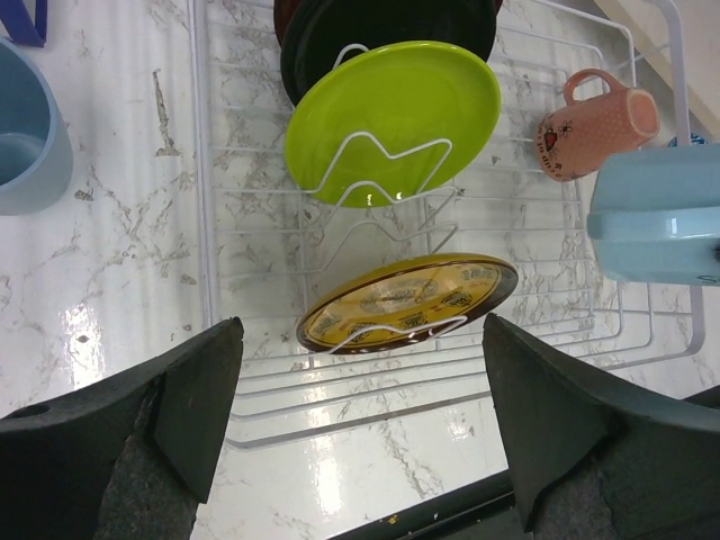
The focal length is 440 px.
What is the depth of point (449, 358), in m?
0.401
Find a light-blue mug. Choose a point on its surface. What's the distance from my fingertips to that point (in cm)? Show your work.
Where the fingertips would meet: at (361, 327), depth ≈ 14.9 cm
Light-blue mug: at (654, 219), depth ≈ 21.1 cm
Forward = object depth - fingertip depth = 21.1 - 14.9 = 6.2 cm
Right of the fingertips ≈ 14.1 cm
Down from the fingertips ≈ -4.4 cm
Distance = sqrt(forward^2 + right^2 + down^2) = sqrt(6.2^2 + 14.1^2 + (-4.4)^2) = 16.0 cm
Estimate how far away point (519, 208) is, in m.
0.443
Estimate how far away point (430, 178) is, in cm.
34.4
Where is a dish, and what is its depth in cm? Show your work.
Pixel: (406, 295)
Edge pixels: (297, 336), (514, 269)
Apparent size = sqrt((514 - 297)^2 + (336 - 269)^2) = 227 px
True size ≈ 14.4 cm
Depth = focal length * true size / apparent size = 440 * 14.4 / 227 = 27.9 cm
